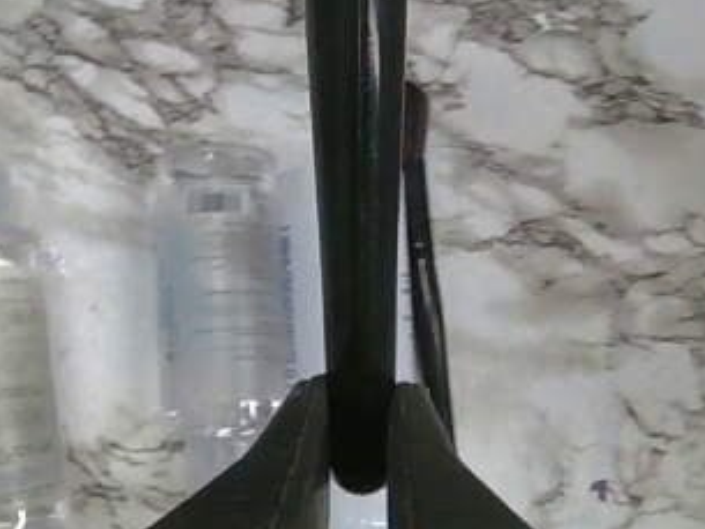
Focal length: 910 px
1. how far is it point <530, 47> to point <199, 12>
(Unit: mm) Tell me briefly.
Looks like 138 millimeters.
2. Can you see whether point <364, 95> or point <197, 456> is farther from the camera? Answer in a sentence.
I'd go with point <197, 456>.
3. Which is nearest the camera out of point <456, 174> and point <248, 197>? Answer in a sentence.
Point <248, 197> is nearer the lens.
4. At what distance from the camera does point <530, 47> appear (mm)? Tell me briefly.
Approximately 381 millimeters.
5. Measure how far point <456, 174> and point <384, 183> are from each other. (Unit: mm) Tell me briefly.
Roughly 233 millimeters.
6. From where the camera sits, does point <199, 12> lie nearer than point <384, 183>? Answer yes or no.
No
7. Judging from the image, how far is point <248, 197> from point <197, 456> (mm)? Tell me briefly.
Close to 86 millimeters.
